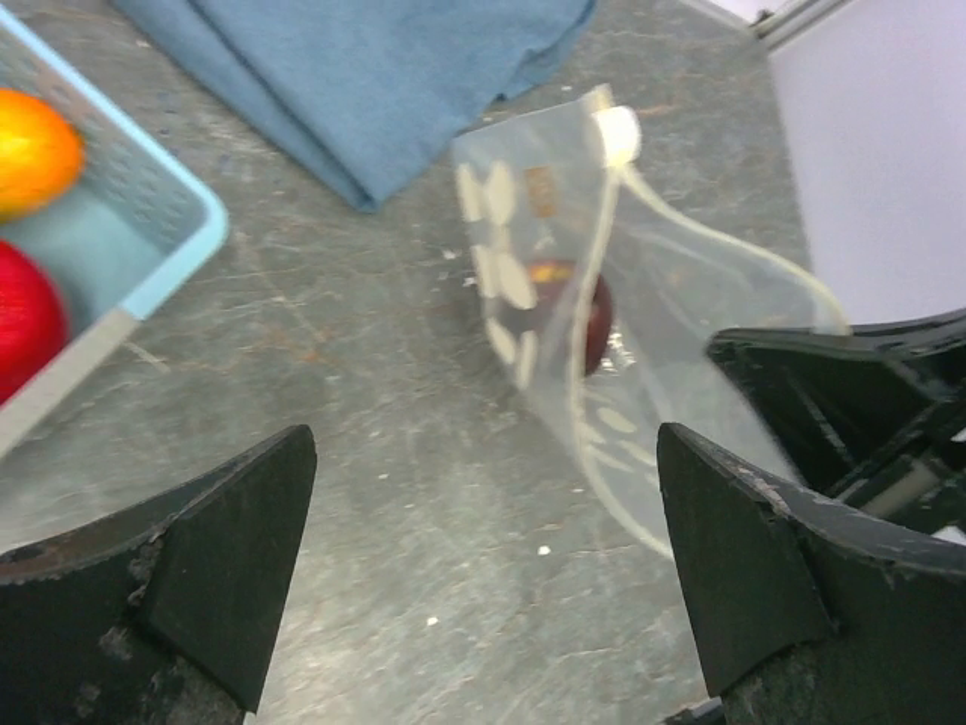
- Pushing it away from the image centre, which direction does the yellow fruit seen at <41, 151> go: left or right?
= left
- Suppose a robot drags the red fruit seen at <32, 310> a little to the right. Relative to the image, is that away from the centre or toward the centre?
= toward the centre
